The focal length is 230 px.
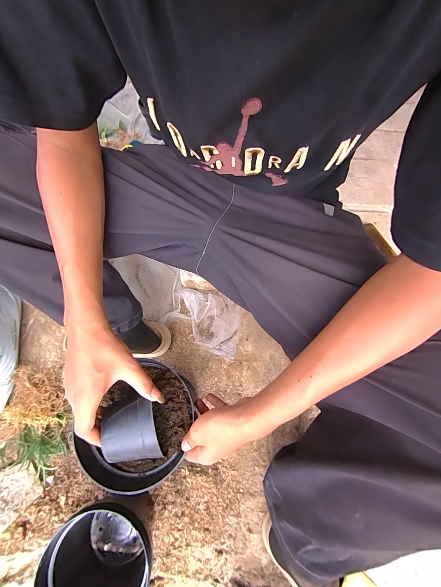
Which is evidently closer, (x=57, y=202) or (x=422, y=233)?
(x=422, y=233)

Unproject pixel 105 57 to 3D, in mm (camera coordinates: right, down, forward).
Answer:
(-103, -211, 203)

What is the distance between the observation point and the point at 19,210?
0.312 metres

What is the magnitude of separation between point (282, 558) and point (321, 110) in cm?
65.6

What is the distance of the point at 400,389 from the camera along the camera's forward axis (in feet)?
0.743

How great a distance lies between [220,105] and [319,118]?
0.254 ft

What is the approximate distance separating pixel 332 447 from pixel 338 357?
218 millimetres

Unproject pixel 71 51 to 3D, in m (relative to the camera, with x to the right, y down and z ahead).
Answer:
(-0.125, -0.203, 0.191)

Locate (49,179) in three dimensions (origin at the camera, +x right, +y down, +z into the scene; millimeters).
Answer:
(-205, -137, 273)

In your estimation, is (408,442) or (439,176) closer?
(439,176)

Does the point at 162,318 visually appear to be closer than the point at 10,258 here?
No

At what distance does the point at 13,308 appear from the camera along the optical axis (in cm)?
57.6

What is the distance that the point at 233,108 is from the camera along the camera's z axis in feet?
0.564

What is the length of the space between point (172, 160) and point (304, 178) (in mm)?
216

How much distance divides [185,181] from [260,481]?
0.632 metres

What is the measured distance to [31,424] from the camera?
0.517 meters

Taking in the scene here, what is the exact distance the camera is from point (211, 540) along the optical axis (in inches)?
18.95

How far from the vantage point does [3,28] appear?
0.577 ft

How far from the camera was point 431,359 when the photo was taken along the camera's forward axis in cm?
22.1

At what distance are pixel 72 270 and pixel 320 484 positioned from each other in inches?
18.21

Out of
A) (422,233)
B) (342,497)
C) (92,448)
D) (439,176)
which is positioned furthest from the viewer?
(92,448)

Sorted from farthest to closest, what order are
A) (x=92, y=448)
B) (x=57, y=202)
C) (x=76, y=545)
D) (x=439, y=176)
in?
(x=76, y=545)
(x=92, y=448)
(x=57, y=202)
(x=439, y=176)

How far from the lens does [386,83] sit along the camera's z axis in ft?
0.500
